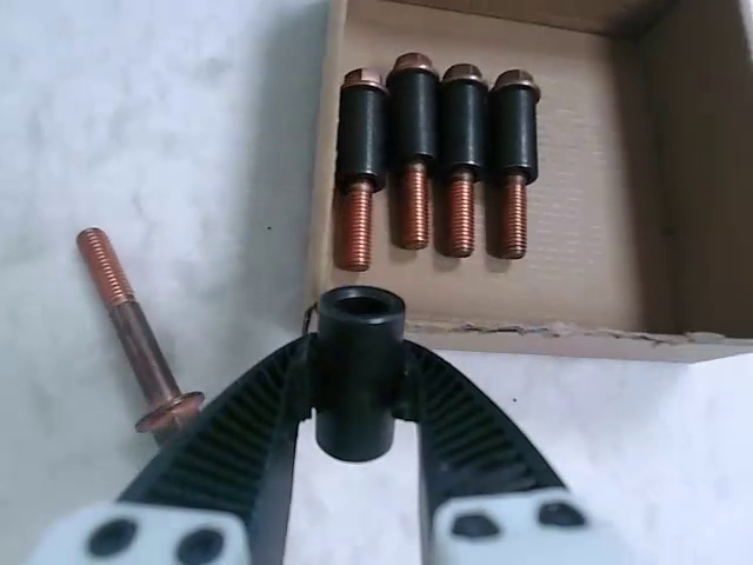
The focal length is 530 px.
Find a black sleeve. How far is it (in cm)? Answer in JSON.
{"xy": [359, 371], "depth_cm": 12.0}
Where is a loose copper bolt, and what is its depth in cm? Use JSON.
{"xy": [131, 346], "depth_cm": 17.0}
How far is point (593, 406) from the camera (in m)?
0.207
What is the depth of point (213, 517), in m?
0.076
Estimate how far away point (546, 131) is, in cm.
23.1
